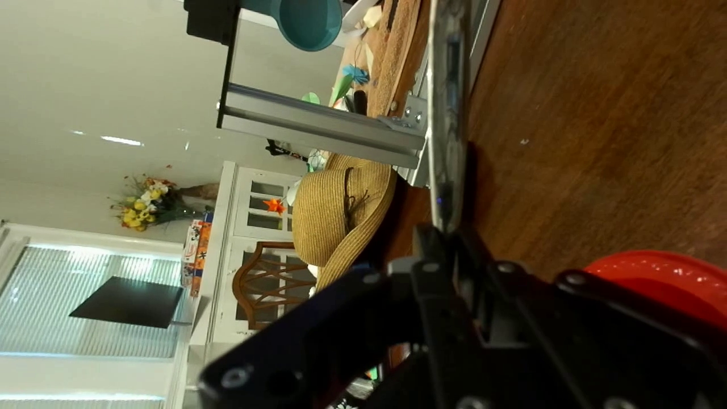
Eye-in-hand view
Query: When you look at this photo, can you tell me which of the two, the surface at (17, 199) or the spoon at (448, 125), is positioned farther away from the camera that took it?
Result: the surface at (17, 199)
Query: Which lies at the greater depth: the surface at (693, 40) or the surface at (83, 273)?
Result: the surface at (83, 273)
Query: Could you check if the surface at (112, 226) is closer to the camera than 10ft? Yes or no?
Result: yes
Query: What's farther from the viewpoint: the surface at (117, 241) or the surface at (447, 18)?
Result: the surface at (117, 241)
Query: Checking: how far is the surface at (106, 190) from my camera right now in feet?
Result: 7.8ft
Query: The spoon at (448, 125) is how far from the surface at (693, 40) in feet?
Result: 0.7ft
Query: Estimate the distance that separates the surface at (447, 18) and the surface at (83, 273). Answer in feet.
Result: 8.0ft
